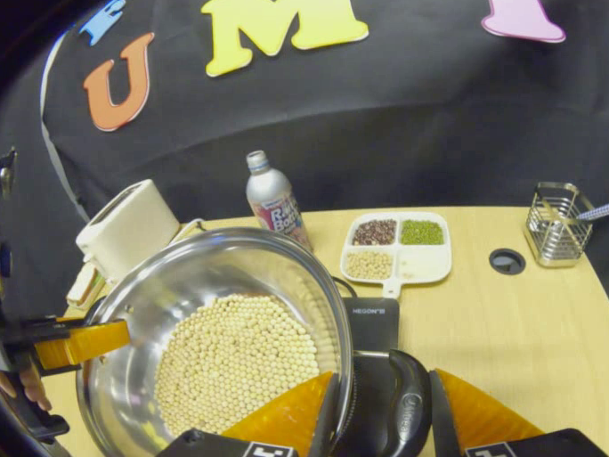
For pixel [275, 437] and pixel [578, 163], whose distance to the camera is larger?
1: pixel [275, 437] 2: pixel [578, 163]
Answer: 2
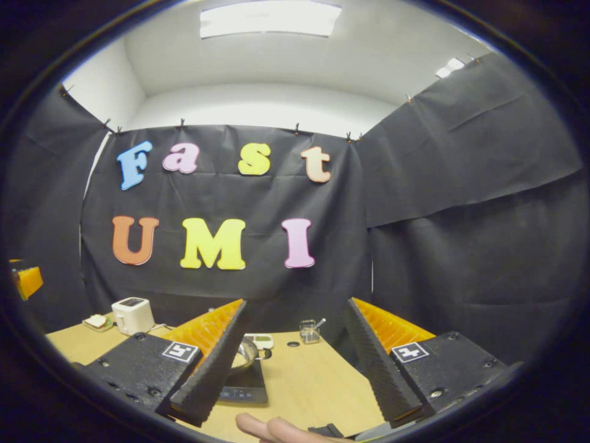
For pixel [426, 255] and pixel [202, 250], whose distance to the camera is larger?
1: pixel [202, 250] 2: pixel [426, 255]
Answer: 1
